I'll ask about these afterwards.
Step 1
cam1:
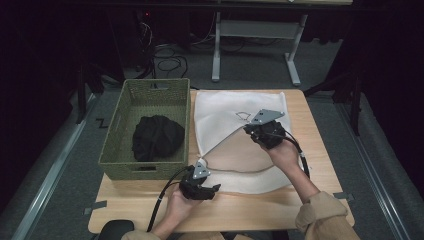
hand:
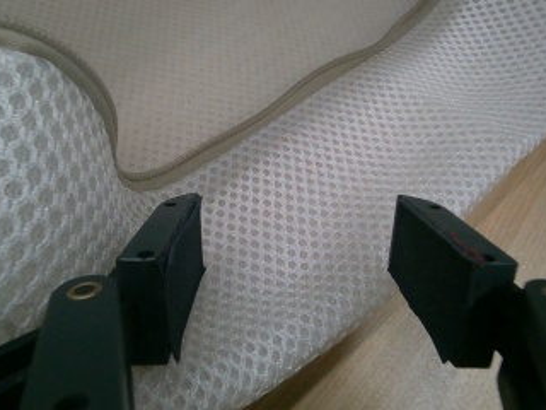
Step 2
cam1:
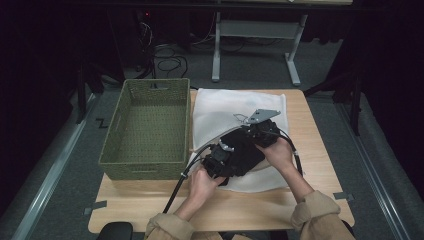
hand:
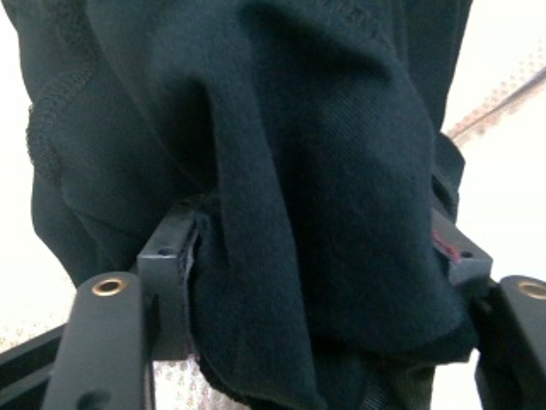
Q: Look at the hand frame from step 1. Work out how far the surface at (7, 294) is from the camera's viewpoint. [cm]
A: About 6.0 cm
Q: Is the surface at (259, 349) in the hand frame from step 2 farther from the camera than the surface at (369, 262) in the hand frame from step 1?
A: Nope
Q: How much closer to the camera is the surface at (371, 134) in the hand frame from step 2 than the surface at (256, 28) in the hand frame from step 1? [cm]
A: 10.7 cm
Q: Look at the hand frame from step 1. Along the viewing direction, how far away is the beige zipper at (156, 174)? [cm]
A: About 12.6 cm
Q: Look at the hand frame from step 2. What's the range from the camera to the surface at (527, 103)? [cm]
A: About 16.8 cm
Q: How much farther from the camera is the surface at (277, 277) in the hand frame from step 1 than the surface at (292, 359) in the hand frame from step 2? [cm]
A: 3.1 cm
